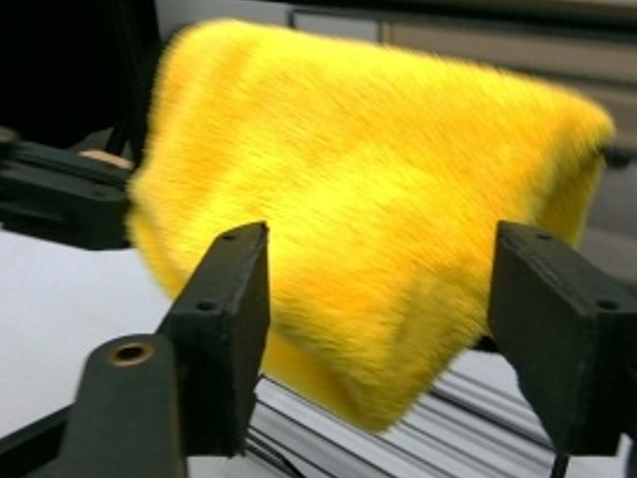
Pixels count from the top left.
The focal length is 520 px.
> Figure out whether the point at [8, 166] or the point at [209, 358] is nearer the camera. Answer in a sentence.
I'd say the point at [209, 358].
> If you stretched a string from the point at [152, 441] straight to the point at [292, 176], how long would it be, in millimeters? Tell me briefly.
Estimated: 117 mm.
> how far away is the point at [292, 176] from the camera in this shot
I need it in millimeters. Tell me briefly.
Estimated at 163 mm.
